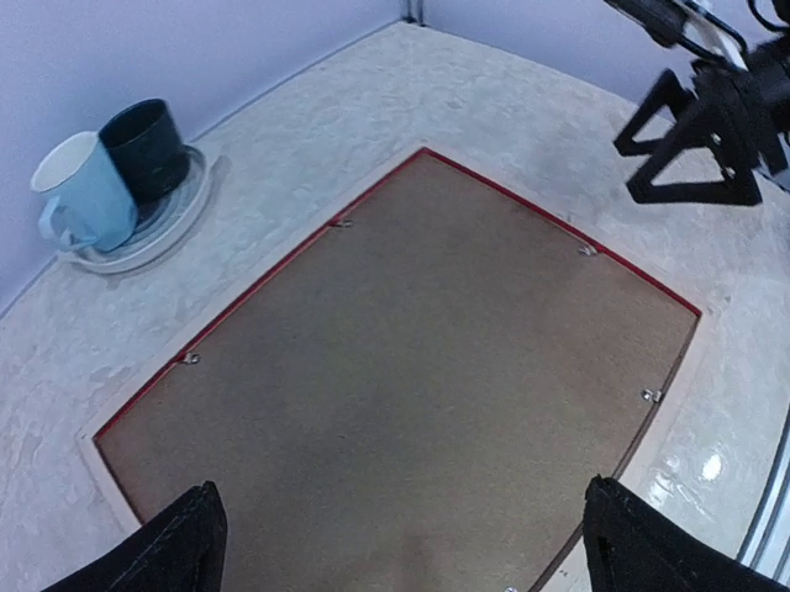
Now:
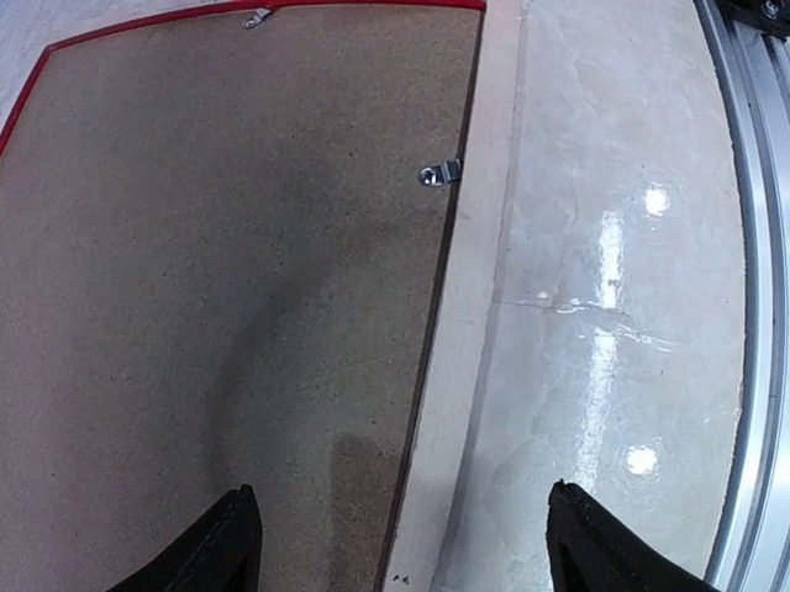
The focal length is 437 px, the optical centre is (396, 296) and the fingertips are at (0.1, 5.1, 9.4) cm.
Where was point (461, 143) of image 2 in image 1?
[665, 385]
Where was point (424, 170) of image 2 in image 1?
[645, 390]
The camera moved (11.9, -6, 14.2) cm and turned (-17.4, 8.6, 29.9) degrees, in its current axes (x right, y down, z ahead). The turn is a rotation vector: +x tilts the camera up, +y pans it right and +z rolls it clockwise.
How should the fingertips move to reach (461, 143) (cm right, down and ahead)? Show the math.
Same point in image 1: (665, 385)
Lens distortion: too large to triangulate
Estimated depth ~ 16.0 cm
Right of the camera ~ 2.5 cm
Down from the camera ~ -5.9 cm
Offset = (right, down, depth) - fingertips = (2.5, -5.9, 16.0) - (0.1, 5.1, 9.4) = (2.4, -11.0, 6.6) cm
If I closed now, would that point be between the fingertips? no
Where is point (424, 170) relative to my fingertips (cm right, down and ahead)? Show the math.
Same point in image 1: (645, 390)
Lens distortion: too large to triangulate
Estimated depth ~ 16.0 cm
Right of the camera ~ 1.1 cm
Down from the camera ~ -4.8 cm
Offset = (right, down, depth) - fingertips = (1.1, -4.8, 16.0) - (0.1, 5.1, 9.4) = (1.0, -9.9, 6.6) cm
If I closed now, would that point be between the fingertips? no
